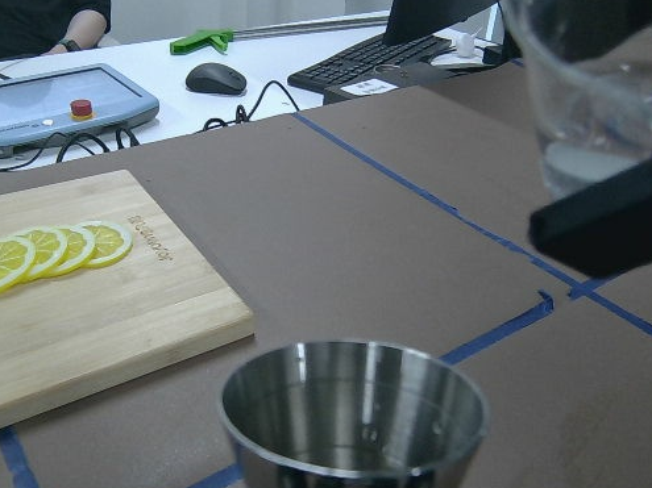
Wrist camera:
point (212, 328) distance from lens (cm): 38.1
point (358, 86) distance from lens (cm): 93.4
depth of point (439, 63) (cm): 126.7
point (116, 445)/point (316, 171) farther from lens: point (316, 171)
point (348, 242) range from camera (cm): 50.7
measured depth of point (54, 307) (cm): 38.4
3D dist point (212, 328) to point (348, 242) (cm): 16.4
